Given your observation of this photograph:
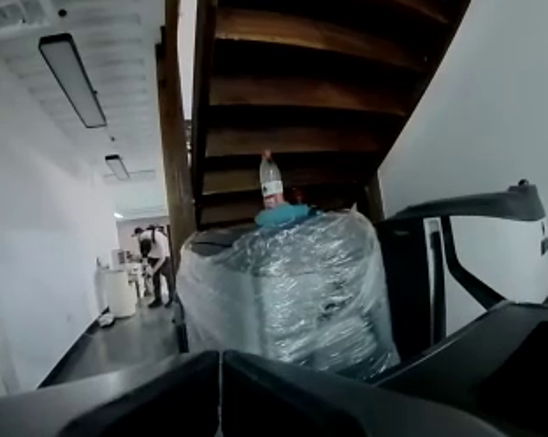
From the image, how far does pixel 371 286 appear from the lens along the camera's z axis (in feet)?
2.224

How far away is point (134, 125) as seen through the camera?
2.914 m

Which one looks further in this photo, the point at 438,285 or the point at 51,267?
the point at 51,267

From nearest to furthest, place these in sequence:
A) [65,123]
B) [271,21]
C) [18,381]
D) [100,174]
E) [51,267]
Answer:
[271,21], [18,381], [51,267], [65,123], [100,174]

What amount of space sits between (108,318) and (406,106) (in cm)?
415.0

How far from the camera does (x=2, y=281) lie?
3.837 ft

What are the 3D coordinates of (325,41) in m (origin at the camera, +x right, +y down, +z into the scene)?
(0.241, -0.745, 1.020)

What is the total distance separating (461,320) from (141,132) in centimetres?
366.7

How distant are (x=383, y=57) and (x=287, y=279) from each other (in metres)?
1.186

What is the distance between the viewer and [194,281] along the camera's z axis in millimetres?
748

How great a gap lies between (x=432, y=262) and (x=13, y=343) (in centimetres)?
242.0

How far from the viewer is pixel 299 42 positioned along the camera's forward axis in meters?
0.967

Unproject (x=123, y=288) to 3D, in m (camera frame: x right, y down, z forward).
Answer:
(-2.226, 1.067, 3.486)

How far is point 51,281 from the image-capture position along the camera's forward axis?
6.215 feet

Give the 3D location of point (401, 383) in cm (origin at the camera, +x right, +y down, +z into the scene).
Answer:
(17.8, 21.7, 31.4)

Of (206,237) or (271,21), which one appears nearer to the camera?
(206,237)

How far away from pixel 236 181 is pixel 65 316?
2.272 m

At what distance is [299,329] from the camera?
0.579m

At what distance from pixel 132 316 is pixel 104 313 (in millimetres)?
484

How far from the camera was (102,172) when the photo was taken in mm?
3782

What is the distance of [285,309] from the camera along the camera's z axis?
0.581 meters

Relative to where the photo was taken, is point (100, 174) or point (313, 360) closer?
point (313, 360)

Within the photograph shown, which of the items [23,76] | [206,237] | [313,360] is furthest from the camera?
[23,76]
